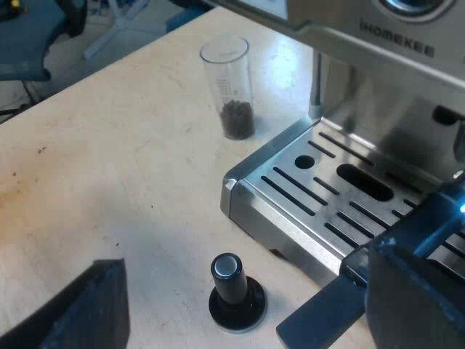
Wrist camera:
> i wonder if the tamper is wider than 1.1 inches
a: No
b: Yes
b
